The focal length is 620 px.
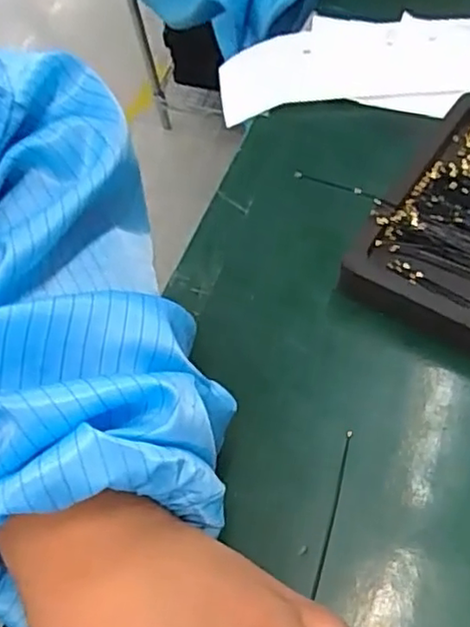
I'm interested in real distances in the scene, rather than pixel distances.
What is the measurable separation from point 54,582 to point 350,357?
185 mm

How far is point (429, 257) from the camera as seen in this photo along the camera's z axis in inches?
13.16

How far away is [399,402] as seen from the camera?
0.980ft

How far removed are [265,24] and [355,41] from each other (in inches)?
3.53

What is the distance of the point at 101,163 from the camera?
0.244m

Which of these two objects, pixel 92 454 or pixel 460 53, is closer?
pixel 92 454

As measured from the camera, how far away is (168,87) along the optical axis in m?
1.636

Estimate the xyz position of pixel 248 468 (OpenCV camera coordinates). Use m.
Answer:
(0.006, 0.072, 0.280)

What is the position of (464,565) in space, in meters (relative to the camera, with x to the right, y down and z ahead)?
(0.101, 0.111, 0.246)

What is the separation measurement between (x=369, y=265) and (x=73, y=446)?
0.194 m

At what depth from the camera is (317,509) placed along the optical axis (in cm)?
26.9

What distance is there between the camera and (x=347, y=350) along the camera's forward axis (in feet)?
1.054

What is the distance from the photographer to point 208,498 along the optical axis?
213 mm

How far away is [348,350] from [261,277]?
0.208ft

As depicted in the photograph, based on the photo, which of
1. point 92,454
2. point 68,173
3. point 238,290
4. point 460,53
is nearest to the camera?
point 92,454

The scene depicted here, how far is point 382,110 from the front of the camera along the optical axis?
16.77 inches

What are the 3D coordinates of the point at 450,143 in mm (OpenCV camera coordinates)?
(128, -95, 382)

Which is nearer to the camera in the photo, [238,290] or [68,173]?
[68,173]

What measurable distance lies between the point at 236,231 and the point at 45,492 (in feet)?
0.737

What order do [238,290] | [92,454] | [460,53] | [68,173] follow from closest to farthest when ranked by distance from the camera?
[92,454]
[68,173]
[238,290]
[460,53]

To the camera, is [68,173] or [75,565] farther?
[68,173]

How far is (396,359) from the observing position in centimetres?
31.3

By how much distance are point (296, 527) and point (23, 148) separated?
0.173 meters
